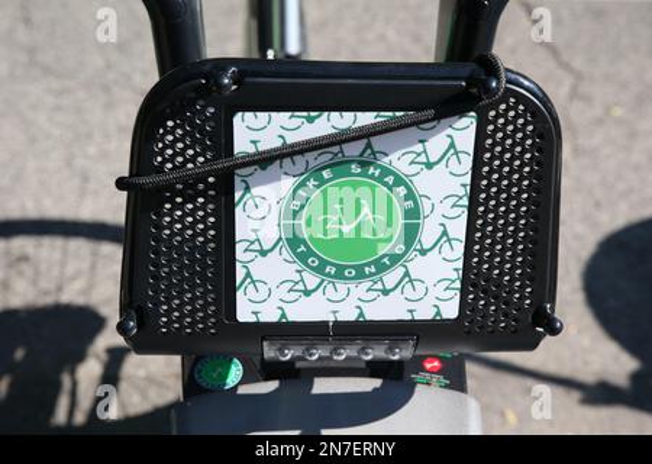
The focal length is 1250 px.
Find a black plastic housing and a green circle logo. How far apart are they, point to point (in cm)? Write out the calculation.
Black plastic housing: at (342, 90), depth: about 97.1 cm
Green circle logo: at (351, 219), depth: about 101.0 cm
Difference in the image plane: about 10.0 cm
Depth difference = 101.0 - 97.1 = 3.9 cm
Distance = sqrt(difference in the image plane^2 + depth difference^2) = sqrt(10.0^2 + 3.9^2) = 10.7 cm
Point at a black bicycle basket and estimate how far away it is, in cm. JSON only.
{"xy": [341, 208], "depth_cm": 100.8}
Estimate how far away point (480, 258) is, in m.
1.049
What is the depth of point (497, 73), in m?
0.966
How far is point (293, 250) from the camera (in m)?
1.027
